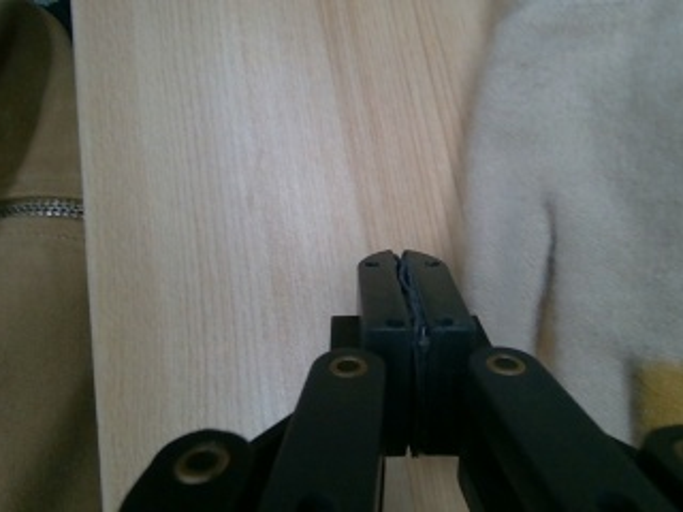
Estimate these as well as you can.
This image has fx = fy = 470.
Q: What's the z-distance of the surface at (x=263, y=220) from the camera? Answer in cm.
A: It's about 13.2 cm away.
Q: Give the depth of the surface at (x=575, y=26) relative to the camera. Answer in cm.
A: Around 12.3 cm.
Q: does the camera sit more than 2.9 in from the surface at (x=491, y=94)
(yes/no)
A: yes
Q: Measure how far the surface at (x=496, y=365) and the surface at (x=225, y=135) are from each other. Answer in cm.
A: Roughly 10.6 cm in a straight line.
